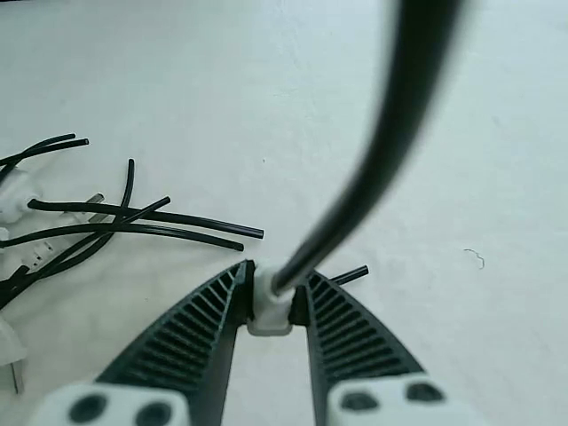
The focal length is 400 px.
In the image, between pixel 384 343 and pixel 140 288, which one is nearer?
pixel 384 343

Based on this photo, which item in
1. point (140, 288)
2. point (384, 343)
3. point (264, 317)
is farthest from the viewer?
point (140, 288)

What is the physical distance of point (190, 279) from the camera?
0.226 metres

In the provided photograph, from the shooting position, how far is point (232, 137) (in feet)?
0.934

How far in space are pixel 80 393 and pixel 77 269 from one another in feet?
0.578

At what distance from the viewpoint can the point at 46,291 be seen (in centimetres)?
22.0

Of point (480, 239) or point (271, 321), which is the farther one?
point (480, 239)

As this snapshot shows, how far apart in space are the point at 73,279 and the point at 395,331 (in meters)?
0.179

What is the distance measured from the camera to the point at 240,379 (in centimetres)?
19.9

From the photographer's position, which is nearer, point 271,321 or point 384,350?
point 384,350

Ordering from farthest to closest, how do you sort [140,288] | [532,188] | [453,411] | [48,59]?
[48,59] > [532,188] > [140,288] > [453,411]

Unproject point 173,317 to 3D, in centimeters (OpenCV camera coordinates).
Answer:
(-3.0, 2.6, 9.9)

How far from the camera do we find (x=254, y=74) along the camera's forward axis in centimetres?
32.3

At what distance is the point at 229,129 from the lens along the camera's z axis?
0.949 feet

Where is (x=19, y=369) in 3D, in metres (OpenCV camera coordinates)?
(-0.136, 0.078, 0.198)

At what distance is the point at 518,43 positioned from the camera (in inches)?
13.93

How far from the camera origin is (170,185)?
26.0 cm

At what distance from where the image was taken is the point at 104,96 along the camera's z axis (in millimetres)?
307

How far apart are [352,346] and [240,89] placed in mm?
261

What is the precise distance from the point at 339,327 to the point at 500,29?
1.224ft

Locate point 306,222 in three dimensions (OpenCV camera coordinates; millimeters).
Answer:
(8, 6, 249)

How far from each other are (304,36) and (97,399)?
0.343 meters

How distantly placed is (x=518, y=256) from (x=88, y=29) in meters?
0.385
